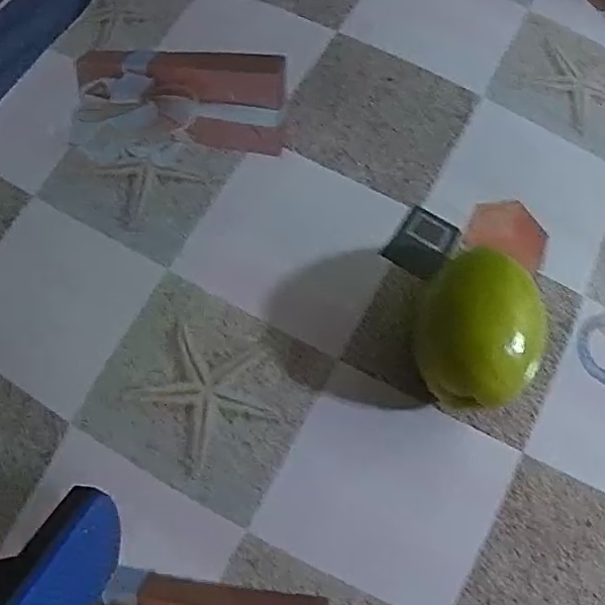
**Question:** Can you estimate how wide the large green fruit at x=481, y=312 actually is?
**Answer:** ~3.9 cm

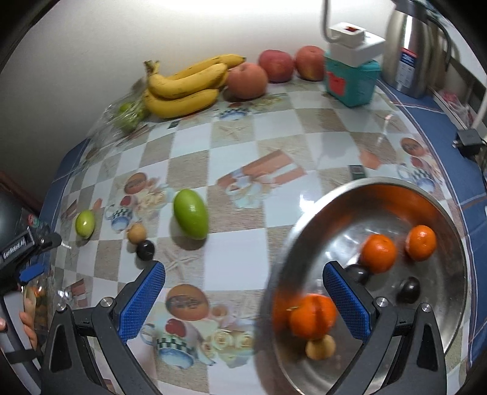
**Question:** Can you estimate how wide the bigger green fruit at x=188, y=206 actually is?
**Answer:** ~3.3 cm

